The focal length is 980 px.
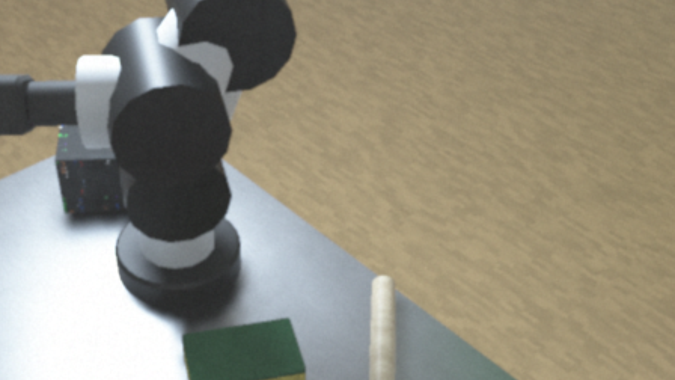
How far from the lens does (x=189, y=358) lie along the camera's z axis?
92.8cm

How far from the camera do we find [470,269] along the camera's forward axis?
2088 millimetres

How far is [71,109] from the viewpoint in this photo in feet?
2.79

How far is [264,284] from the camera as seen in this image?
1062mm

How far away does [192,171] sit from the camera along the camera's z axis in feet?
2.82

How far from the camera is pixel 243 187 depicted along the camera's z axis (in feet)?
3.91

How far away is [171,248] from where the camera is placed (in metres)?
1.01

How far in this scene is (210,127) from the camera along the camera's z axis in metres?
0.83
